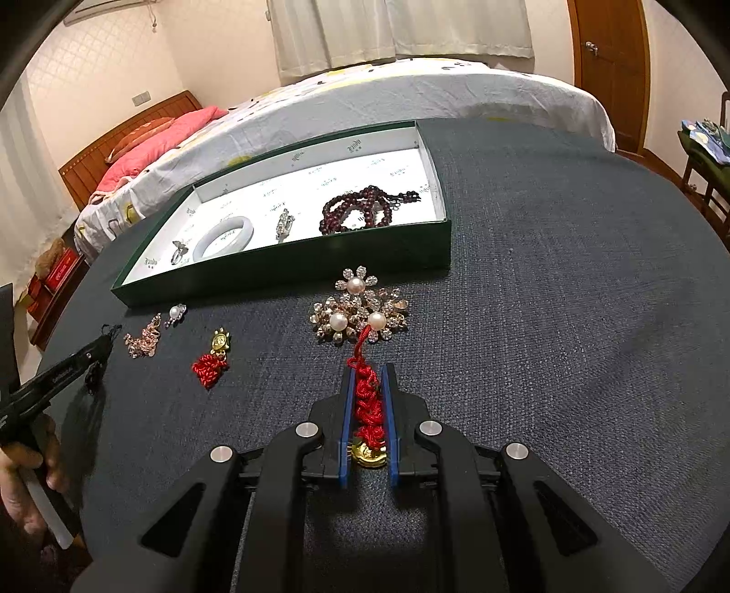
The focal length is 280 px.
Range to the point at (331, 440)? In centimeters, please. 7.3
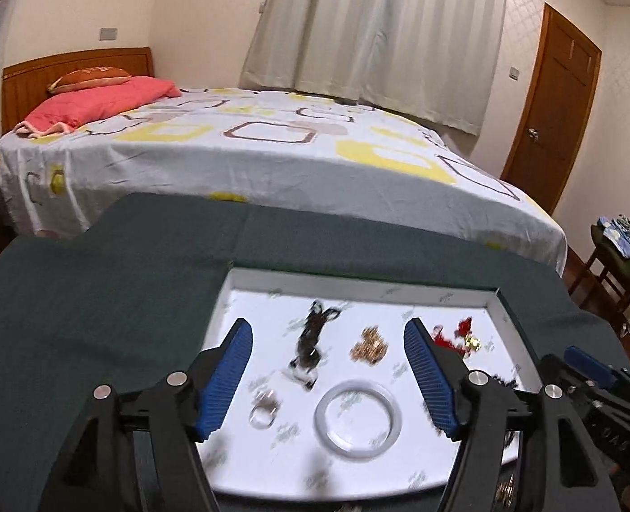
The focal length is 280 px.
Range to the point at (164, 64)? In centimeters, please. 148.4
